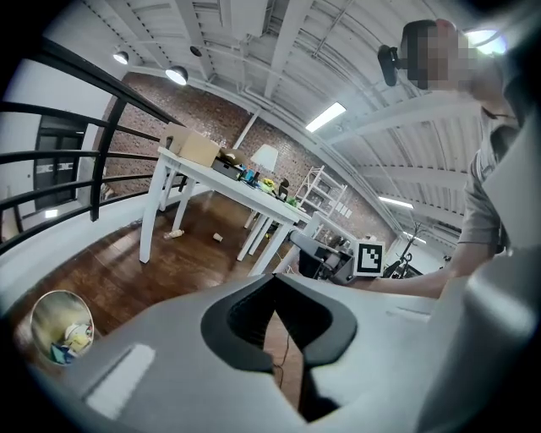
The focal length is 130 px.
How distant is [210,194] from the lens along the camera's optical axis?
2.837 m

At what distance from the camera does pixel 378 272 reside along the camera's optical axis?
0.575 feet

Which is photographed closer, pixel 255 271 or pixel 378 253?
pixel 378 253

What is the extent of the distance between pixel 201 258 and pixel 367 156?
4.315 metres

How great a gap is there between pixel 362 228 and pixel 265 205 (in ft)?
18.196

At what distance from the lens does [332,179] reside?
3193 millimetres

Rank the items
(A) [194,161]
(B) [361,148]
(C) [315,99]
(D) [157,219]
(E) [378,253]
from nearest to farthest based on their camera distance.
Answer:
1. (E) [378,253]
2. (A) [194,161]
3. (D) [157,219]
4. (C) [315,99]
5. (B) [361,148]

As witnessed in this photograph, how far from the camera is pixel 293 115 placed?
3.188 meters

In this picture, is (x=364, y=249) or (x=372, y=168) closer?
(x=364, y=249)

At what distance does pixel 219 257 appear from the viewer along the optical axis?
1176mm

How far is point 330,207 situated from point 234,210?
296.4 cm

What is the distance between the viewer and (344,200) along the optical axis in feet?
13.438

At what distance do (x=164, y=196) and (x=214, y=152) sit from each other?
1.053 m

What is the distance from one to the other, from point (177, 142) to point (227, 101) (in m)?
3.600

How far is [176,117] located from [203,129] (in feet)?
3.179

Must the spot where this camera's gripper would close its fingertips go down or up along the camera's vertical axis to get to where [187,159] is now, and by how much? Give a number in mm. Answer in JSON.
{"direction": "up", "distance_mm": 305}

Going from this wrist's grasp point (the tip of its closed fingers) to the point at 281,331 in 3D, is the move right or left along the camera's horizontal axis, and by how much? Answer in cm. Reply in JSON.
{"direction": "right", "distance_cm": 7.6}

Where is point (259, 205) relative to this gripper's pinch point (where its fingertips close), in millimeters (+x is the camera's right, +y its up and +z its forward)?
(-61, 88, 531)

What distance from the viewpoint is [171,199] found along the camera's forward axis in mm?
1483

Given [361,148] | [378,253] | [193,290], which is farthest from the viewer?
[361,148]

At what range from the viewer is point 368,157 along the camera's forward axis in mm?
2945

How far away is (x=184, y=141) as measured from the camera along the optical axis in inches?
18.30

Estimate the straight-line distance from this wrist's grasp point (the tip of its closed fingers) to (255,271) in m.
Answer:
0.733

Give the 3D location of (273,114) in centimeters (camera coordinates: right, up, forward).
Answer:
(8.1, 270.2, 304.8)

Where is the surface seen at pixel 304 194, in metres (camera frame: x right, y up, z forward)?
(1.036, 0.544, 3.786)

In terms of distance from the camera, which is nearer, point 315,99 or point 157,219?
point 157,219

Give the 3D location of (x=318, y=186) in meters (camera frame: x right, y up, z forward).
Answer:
(1.480, 0.793, 3.796)
